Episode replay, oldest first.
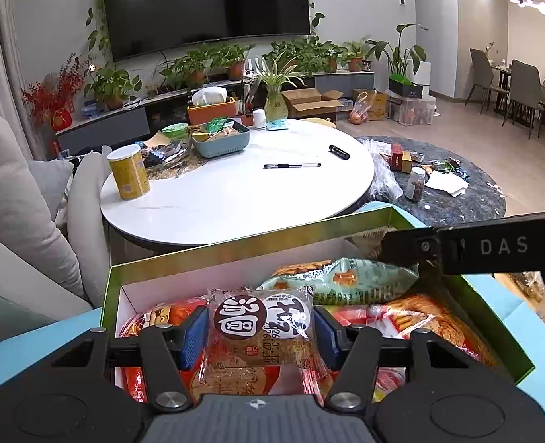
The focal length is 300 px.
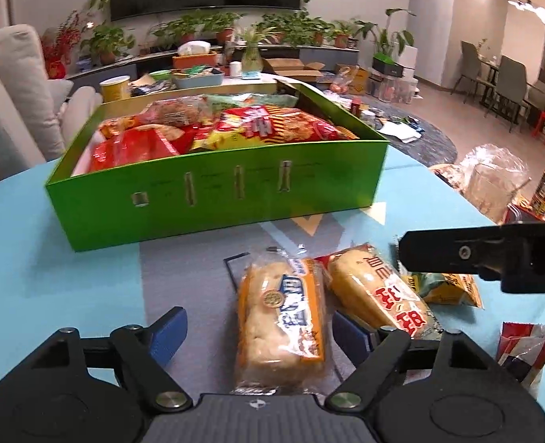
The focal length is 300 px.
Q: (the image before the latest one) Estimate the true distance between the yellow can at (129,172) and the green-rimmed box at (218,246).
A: About 50.7 centimetres.
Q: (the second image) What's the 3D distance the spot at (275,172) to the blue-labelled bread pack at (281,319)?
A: About 12.5 centimetres.
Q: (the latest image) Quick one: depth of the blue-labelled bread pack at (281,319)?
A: About 13.0 centimetres.
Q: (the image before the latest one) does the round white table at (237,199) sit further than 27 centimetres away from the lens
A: Yes.
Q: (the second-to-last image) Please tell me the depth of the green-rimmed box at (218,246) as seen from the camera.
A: About 24.8 centimetres.
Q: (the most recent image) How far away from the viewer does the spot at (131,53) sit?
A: About 185.1 centimetres.
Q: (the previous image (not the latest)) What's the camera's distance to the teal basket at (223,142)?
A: About 81.3 centimetres.
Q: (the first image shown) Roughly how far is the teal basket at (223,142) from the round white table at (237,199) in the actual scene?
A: About 26.0 centimetres.
